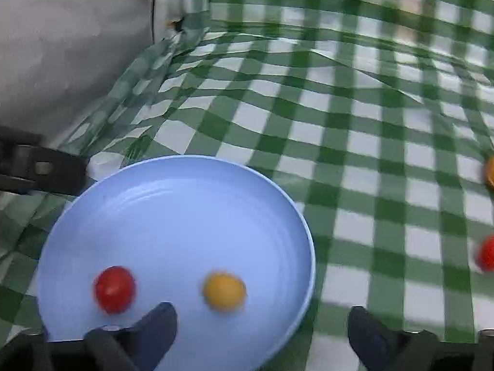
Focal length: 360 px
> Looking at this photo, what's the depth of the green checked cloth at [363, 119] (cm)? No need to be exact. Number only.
38
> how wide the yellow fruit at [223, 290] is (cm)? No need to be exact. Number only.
3
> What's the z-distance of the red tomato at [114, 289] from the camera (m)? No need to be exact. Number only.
0.22
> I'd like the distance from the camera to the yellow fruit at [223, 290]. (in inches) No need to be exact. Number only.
9
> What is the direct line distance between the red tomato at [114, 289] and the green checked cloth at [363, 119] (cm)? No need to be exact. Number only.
31
